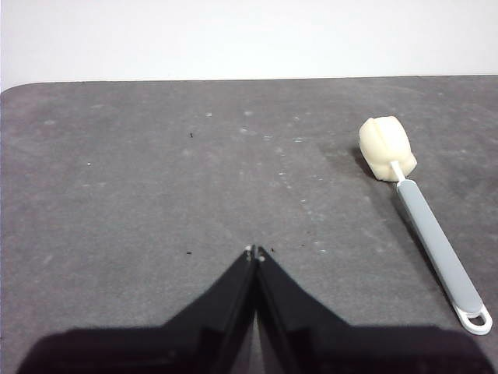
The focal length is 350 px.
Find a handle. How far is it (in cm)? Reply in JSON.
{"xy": [469, 307], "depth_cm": 24.9}
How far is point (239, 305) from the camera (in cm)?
9.2
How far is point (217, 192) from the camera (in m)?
0.382
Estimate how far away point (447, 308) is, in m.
0.258
